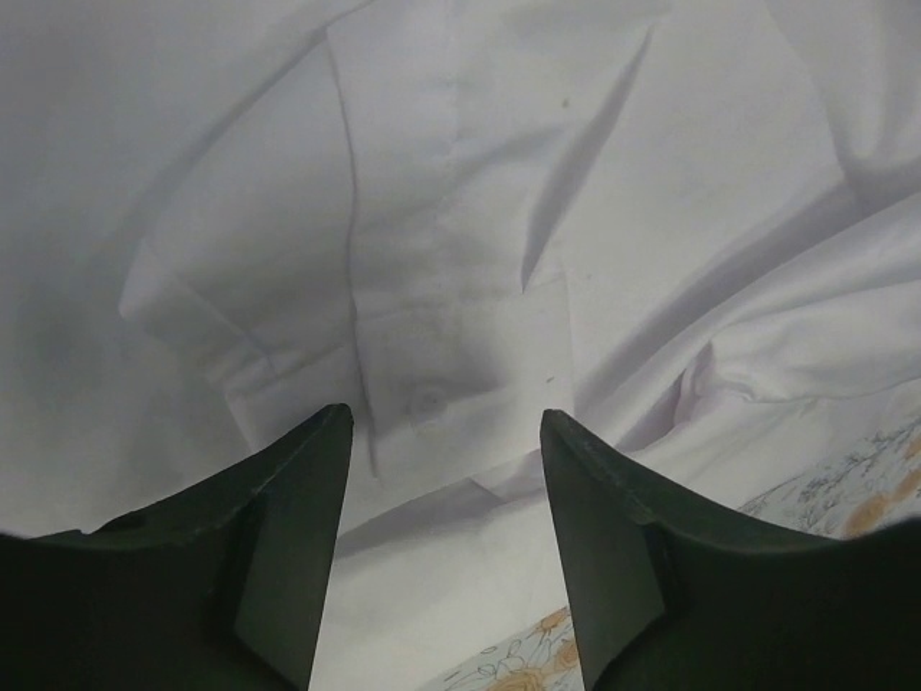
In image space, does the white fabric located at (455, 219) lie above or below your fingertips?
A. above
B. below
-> A
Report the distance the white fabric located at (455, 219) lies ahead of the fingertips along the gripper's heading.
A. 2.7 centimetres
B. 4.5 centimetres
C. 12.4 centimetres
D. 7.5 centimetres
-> B
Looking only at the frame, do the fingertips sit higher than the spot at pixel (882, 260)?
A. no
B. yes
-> A
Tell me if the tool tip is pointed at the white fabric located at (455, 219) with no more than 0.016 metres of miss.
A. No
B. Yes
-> A
